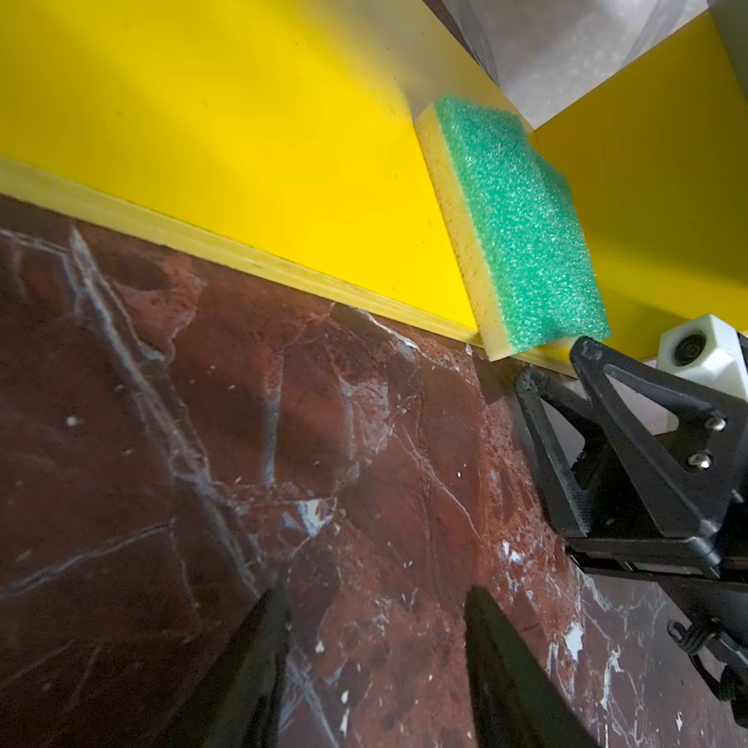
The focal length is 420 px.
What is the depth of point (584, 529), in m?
0.204
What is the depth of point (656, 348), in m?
0.269
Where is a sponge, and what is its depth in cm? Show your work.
Location: (505, 198)
Edges: (475, 104), (550, 342)
Apparent size = sqrt((550 - 475)**2 + (342 - 104)**2) = 250 px
True size ~ 12.1 cm
Distance from the camera = focal length * true size / apparent size = 420 * 12.1 / 250 = 20.3 cm
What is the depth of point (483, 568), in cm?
17.6
